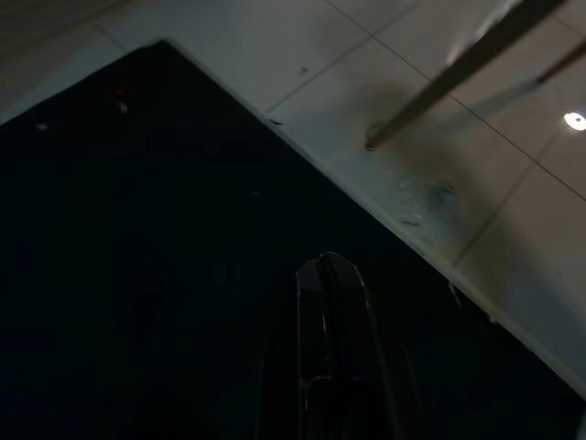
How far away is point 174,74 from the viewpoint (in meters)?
0.99

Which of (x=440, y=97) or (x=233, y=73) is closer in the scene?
(x=440, y=97)

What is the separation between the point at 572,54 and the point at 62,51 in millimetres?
1399

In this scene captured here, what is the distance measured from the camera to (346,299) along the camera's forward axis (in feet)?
0.27

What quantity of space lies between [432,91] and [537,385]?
2.234ft

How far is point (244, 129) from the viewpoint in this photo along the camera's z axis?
95.7 centimetres

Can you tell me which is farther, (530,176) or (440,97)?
(530,176)

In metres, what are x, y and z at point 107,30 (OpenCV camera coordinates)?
(-0.516, -0.511, 1.028)

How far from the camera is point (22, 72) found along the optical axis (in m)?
0.94

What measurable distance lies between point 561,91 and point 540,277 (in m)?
0.65

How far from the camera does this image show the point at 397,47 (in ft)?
3.79

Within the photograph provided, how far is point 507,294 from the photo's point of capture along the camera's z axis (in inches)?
35.61

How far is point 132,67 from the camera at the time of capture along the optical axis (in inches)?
38.87

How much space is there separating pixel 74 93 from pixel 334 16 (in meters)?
0.78

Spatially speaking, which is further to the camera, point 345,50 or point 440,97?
point 345,50

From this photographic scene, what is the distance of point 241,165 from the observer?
91.7cm

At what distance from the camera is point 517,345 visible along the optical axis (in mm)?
862

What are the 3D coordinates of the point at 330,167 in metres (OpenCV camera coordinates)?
(0.088, -0.126, 0.957)

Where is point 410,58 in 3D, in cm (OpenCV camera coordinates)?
(35.1, -48.4, 114.6)

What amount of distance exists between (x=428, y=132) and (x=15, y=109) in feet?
3.45

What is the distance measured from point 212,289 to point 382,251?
0.40 meters
